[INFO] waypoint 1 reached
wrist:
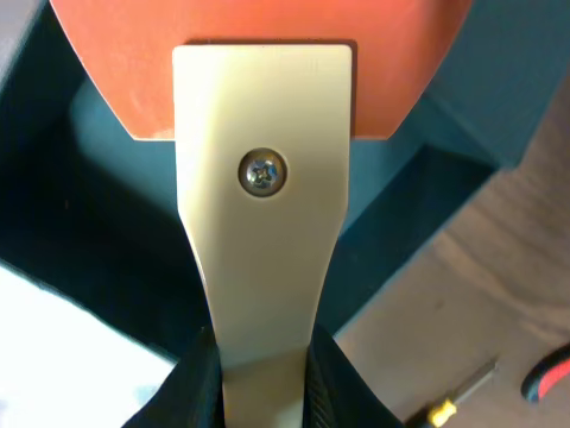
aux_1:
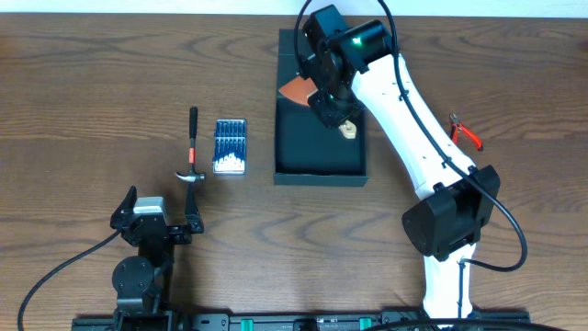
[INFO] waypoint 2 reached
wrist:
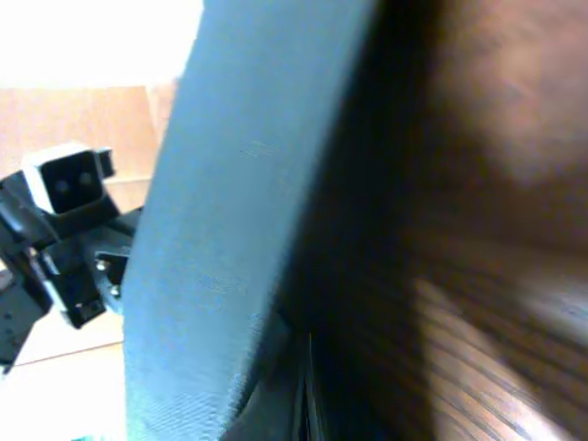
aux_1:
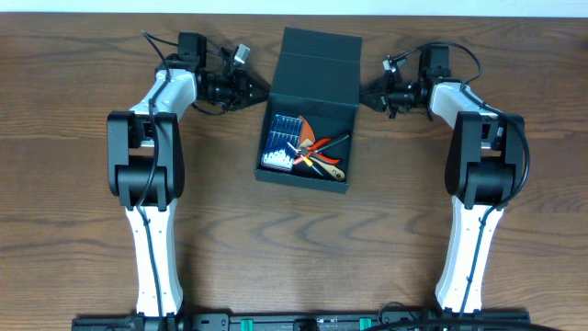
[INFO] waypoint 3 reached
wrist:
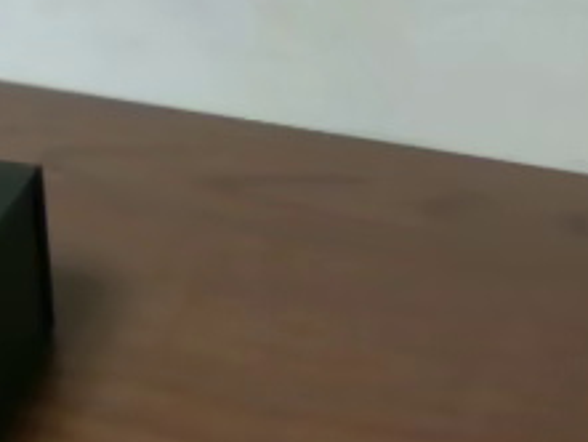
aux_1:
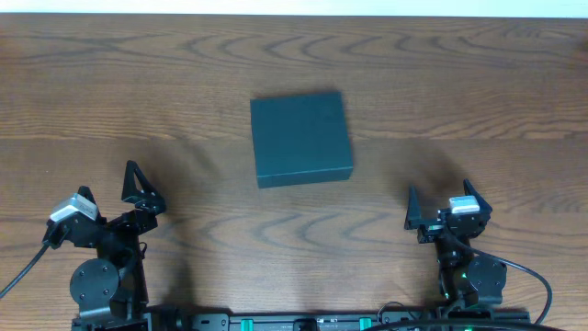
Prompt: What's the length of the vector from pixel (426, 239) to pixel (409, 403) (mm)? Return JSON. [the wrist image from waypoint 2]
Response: {"estimate_mm": 54}

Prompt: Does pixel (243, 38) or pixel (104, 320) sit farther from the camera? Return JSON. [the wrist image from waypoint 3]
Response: {"estimate": "pixel (243, 38)"}

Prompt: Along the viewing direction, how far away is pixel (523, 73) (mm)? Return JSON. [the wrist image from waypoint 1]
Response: {"estimate_mm": 185}

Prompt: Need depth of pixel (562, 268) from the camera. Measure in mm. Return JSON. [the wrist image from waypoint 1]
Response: {"estimate_mm": 304}

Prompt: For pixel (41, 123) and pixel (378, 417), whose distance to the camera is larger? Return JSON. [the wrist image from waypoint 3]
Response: {"estimate": "pixel (41, 123)"}

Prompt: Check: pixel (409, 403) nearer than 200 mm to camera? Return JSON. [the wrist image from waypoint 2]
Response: {"estimate": true}

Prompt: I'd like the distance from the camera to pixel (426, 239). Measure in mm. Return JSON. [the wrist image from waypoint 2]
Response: {"estimate_mm": 90}

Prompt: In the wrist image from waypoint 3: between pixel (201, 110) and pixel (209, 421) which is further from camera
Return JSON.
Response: {"estimate": "pixel (201, 110)"}

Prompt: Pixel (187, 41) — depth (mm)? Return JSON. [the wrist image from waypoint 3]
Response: {"estimate_mm": 616}

